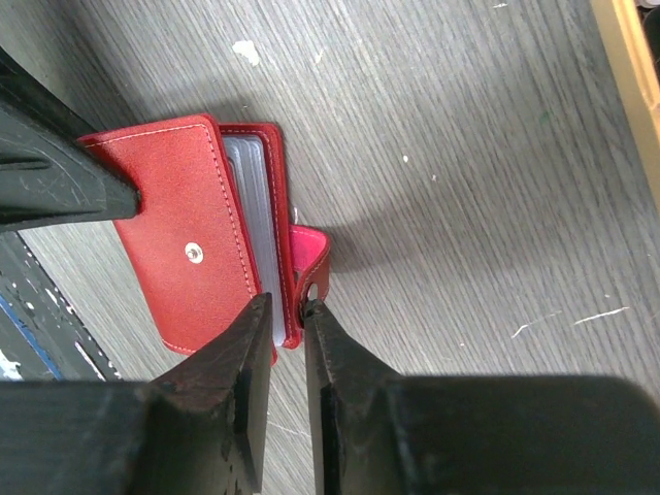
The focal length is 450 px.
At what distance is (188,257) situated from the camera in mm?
176

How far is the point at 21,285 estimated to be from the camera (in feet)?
0.896

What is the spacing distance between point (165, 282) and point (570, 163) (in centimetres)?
15.7

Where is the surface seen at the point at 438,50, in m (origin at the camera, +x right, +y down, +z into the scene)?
(0.033, -0.060, 0.138)

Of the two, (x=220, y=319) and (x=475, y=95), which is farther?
(x=220, y=319)

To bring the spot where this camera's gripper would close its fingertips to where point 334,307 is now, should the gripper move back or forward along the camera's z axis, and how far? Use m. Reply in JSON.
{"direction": "forward", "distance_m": 0.047}

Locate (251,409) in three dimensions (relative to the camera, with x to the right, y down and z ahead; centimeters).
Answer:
(-1.5, 3.2, 8.5)

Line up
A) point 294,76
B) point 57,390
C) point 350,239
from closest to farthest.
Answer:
point 57,390, point 294,76, point 350,239

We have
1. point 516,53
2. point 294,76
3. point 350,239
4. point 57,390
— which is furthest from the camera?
point 350,239

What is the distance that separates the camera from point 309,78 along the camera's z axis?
6.09 inches

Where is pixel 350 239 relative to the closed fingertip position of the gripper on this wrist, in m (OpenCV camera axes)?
(0.022, -0.023, 0.029)

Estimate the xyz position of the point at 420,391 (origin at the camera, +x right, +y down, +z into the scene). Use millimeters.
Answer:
(7, 11, 35)

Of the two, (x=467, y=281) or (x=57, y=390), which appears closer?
(x=57, y=390)

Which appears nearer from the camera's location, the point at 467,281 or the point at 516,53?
the point at 516,53

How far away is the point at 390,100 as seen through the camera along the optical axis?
15.0cm

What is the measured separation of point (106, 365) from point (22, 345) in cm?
7.7

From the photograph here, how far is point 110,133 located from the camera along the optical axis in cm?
16.1

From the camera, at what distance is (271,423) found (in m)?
0.247

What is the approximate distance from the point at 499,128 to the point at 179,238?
0.121 meters

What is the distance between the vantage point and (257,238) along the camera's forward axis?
17.3 centimetres

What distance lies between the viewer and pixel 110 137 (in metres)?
0.162

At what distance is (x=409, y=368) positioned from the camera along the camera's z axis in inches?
7.75

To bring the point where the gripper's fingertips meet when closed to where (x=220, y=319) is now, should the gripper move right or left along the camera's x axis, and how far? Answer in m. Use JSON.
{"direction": "left", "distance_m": 0.032}

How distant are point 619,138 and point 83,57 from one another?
199 millimetres

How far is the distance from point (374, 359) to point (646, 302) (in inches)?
4.33

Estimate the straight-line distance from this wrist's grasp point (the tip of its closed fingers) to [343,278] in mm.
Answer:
44

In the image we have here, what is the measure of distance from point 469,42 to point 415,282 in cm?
8.5
